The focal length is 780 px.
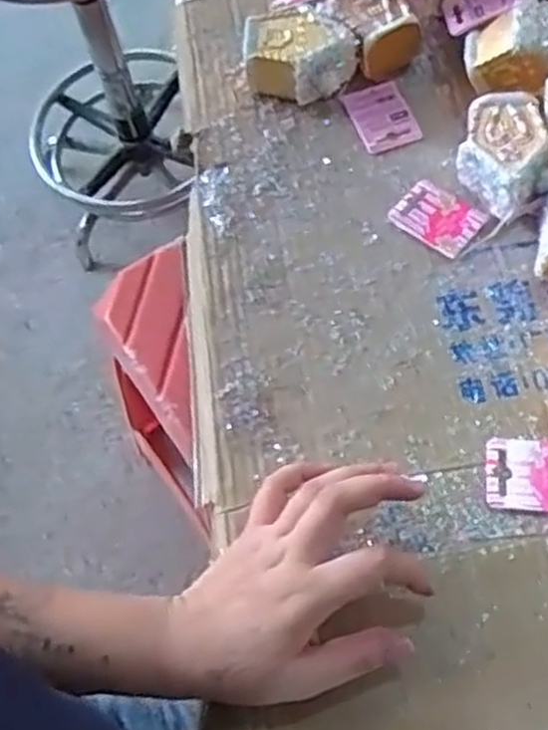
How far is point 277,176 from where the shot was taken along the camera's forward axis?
0.60m

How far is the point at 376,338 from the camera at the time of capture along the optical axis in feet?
1.76

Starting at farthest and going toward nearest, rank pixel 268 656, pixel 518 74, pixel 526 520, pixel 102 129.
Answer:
pixel 102 129
pixel 518 74
pixel 526 520
pixel 268 656

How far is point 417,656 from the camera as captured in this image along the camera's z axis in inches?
17.14

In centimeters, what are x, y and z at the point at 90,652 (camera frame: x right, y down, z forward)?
(-9.5, 15.0, 41.8)

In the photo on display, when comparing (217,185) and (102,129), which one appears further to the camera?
(102,129)

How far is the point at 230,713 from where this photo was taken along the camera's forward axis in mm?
434

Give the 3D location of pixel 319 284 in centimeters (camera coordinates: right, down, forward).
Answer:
(3.3, -5.7, 55.3)

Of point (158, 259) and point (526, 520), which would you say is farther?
point (158, 259)

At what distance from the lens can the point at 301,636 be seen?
402 mm

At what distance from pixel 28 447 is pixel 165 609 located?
3.046ft

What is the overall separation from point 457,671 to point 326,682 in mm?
77

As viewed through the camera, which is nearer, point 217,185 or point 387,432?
point 387,432

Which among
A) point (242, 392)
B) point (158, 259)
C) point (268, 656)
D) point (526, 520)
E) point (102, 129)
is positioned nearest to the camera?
point (268, 656)

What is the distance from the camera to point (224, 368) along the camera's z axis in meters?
0.53

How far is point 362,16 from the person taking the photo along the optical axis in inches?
24.00

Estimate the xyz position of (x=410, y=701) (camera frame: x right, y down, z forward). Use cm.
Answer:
(7.5, 18.4, 42.7)

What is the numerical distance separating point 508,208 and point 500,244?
0.095 ft

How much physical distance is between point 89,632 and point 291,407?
0.18 metres

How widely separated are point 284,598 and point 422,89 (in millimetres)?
432

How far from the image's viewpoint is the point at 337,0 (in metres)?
0.62

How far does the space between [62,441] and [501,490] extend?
947mm

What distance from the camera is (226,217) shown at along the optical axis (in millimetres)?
583
